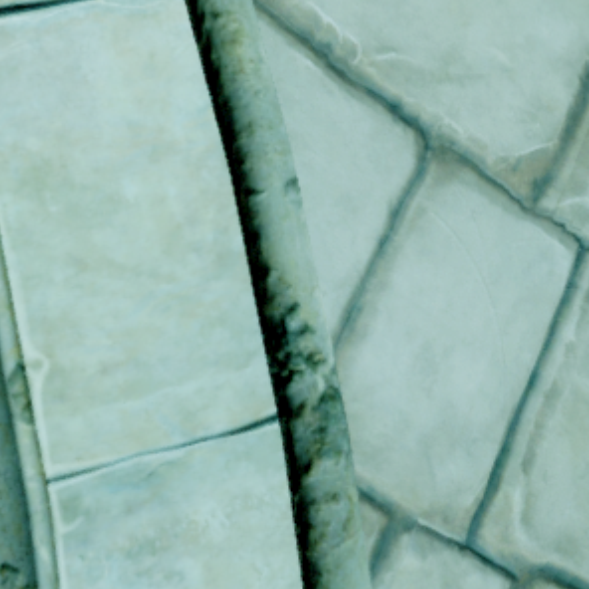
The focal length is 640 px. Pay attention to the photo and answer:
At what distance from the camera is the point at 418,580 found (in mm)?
949

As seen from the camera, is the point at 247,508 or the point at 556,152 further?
the point at 556,152

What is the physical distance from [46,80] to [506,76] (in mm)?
676

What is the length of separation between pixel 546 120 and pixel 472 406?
0.45 metres

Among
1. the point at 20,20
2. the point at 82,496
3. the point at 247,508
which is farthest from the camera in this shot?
the point at 247,508

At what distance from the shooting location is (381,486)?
36.3 inches

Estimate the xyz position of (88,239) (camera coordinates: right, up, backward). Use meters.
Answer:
(-0.24, 0.07, -0.73)

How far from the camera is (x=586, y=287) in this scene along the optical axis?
3.40 feet

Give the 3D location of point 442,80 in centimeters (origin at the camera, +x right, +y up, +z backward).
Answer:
(22, 32, -92)

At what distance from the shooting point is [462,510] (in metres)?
0.97

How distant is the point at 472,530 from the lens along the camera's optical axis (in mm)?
995

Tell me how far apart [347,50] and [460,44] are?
0.63 ft

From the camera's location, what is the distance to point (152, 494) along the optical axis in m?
0.79

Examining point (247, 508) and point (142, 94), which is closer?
point (142, 94)

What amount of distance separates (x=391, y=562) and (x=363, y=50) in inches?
27.5

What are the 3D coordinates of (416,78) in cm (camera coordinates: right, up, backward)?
(18, 32, -90)

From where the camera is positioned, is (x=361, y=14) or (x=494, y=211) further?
(x=494, y=211)

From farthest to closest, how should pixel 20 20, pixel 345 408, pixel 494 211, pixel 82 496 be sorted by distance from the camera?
pixel 494 211 > pixel 345 408 > pixel 82 496 > pixel 20 20

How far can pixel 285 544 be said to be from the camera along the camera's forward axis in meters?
0.85

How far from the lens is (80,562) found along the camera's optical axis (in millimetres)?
763

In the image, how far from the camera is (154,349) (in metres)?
0.77

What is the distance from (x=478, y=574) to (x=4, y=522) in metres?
0.64

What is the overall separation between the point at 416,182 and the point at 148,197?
396 millimetres
